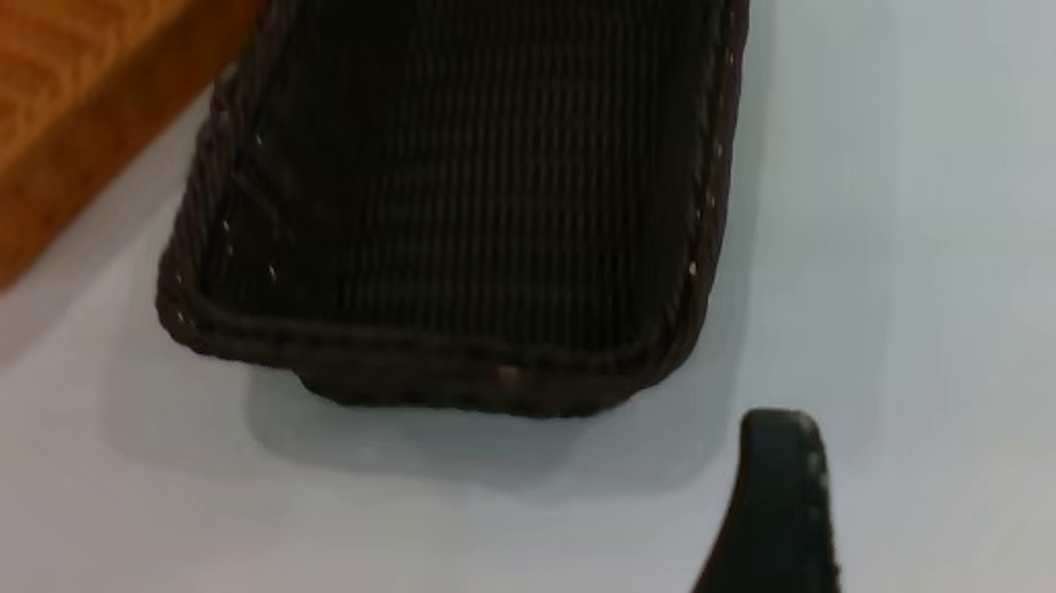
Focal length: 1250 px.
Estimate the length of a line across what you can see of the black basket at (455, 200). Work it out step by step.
Physical span ≈ 20.5 cm
Opposite edges: (240, 66), (734, 129)
Span in the image = √((734 - 240)² + (129 - 66)²) = 498 px
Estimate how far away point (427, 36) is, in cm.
63.3
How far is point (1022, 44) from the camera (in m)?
0.616
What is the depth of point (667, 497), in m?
0.495
